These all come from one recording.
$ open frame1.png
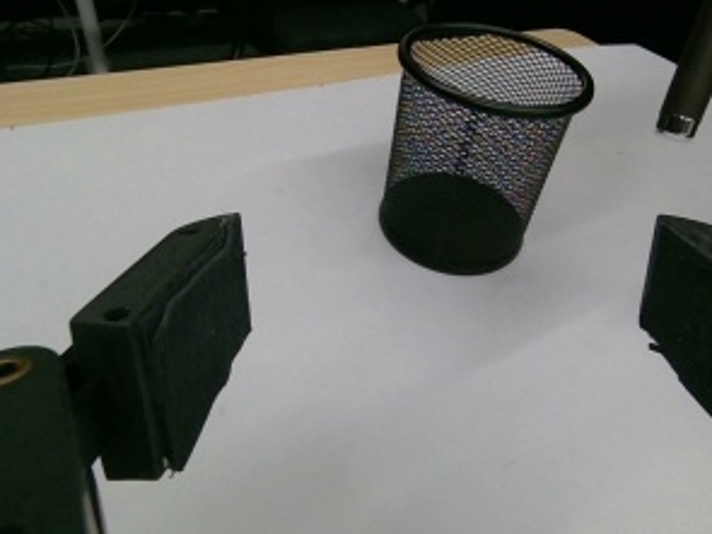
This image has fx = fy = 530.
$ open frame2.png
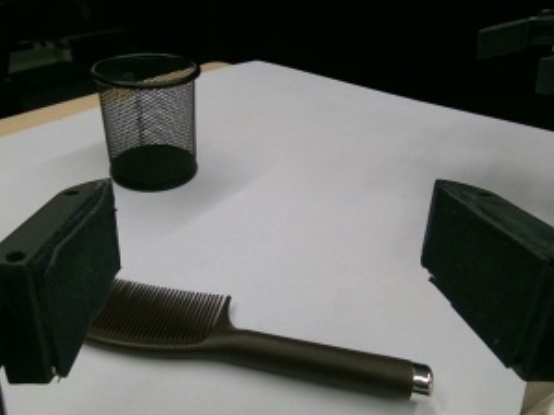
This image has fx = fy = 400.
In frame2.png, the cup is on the left.
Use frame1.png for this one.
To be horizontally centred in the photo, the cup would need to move left.
